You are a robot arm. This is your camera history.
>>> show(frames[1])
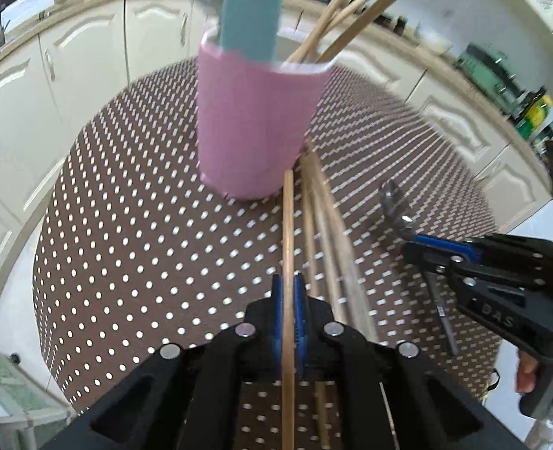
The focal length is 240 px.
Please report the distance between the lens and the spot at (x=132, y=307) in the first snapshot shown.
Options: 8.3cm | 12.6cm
12.6cm
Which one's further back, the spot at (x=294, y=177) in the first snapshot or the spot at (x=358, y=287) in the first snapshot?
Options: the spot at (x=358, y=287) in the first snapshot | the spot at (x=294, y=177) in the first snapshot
the spot at (x=294, y=177) in the first snapshot
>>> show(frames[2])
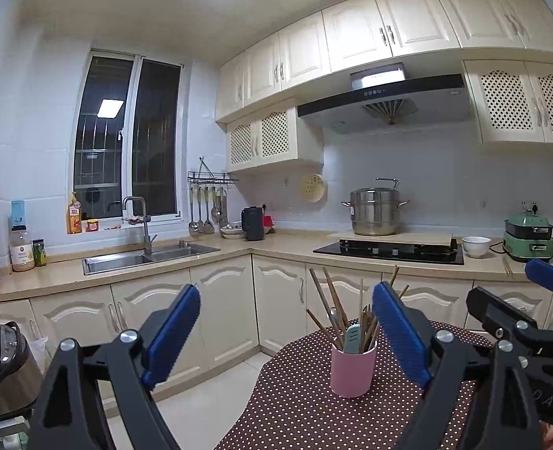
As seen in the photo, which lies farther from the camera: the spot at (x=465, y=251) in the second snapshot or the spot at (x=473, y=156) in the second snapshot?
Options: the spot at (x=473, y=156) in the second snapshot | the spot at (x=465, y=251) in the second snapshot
the spot at (x=473, y=156) in the second snapshot
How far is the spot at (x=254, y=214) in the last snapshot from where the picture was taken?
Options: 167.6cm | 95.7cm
167.6cm
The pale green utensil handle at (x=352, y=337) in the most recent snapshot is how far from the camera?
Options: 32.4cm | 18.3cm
32.4cm
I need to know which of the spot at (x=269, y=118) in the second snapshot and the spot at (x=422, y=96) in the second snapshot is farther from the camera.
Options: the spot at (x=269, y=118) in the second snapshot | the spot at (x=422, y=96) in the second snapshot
the spot at (x=269, y=118) in the second snapshot
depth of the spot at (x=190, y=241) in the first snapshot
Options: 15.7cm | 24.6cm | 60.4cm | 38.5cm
15.7cm
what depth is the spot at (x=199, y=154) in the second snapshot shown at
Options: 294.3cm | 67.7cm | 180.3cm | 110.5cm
180.3cm
